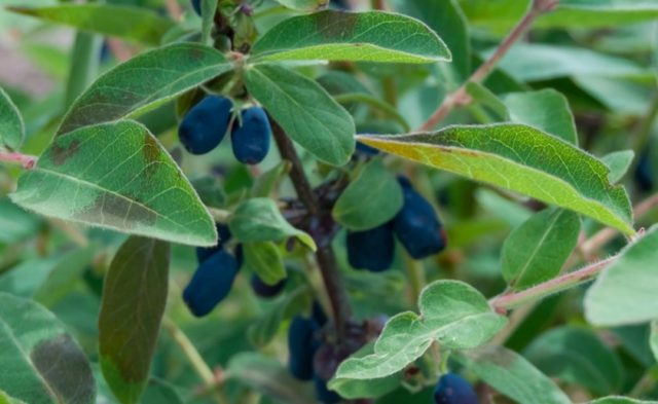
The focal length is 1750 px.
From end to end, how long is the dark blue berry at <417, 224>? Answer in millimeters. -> 19 mm
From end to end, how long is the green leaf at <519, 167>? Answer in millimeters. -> 51 mm
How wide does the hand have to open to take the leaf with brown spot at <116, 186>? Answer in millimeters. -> 21 mm
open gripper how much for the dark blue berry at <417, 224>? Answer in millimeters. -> 11 mm
